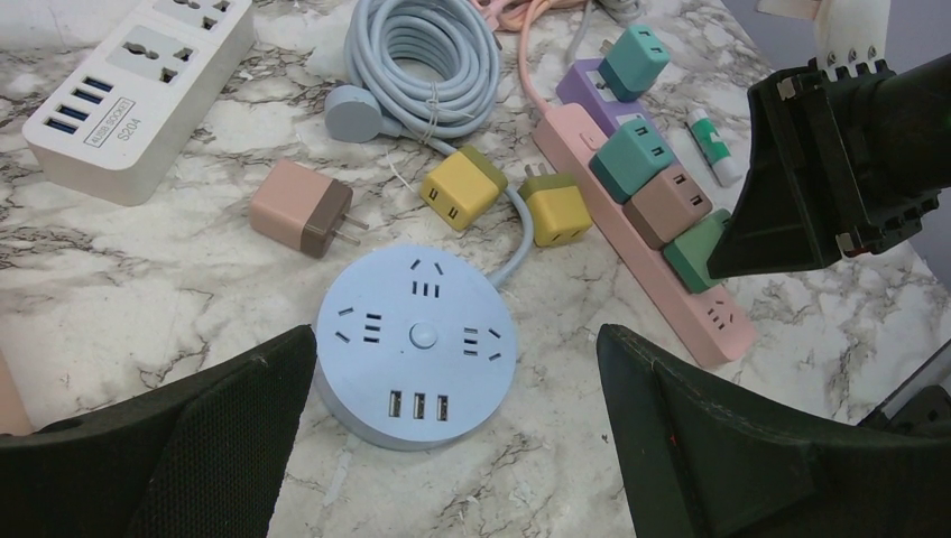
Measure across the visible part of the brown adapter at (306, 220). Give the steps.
Actual size ≈ 4.4 cm
Endpoints: (295, 249), (325, 176)
Size in the image = √((325 - 295)² + (249 - 176)²) = 79 px
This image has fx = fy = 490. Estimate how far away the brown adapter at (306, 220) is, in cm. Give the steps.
Depth = focal length · actual size / size in the image = 490 · 4.4 / 79 = 27.3 cm
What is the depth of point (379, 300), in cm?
25.4
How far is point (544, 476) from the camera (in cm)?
27.6
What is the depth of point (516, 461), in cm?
27.4
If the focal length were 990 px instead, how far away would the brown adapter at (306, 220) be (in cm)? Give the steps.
Depth = focal length · actual size / size in the image = 990 · 4.4 / 79 = 55.1 cm
